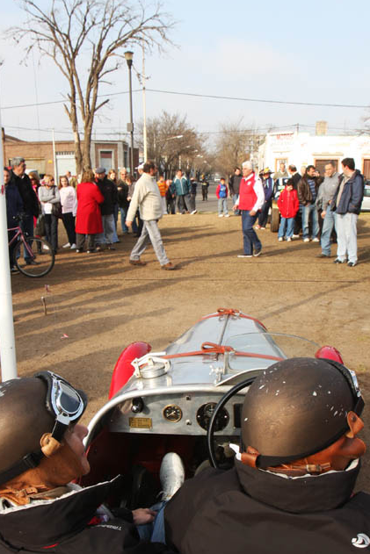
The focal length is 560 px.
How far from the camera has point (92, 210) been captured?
1306 cm

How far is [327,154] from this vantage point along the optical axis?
52467mm

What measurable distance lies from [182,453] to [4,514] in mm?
1978

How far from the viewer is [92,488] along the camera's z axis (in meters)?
1.66

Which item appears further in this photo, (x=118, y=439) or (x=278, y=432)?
(x=118, y=439)

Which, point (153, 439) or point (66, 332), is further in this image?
point (66, 332)

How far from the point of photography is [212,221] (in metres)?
21.6

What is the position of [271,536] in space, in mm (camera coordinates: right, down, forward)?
(247, 744, 1543)

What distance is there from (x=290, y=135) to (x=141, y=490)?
56016mm

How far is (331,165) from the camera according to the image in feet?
42.3

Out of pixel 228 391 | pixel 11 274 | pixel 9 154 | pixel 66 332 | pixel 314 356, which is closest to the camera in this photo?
pixel 228 391

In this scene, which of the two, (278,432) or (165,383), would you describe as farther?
(165,383)

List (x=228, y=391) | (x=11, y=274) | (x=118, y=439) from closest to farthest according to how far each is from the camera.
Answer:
(x=228, y=391) → (x=118, y=439) → (x=11, y=274)

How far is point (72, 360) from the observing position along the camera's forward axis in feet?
20.6

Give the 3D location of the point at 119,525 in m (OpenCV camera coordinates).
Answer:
(-0.21, 0.79, 1.73)

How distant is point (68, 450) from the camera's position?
168 cm

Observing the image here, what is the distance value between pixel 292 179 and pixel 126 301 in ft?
24.0

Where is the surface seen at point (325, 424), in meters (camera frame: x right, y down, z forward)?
(0.42, 0.44, 1.64)

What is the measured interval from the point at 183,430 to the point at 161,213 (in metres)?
8.10

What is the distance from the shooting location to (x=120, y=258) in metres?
13.1

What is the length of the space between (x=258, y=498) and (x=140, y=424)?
1.43m

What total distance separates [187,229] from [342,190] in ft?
28.9

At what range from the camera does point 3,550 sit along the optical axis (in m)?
1.59
